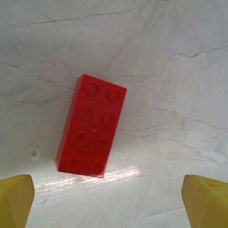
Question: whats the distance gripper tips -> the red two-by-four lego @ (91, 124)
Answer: around 4.1 cm

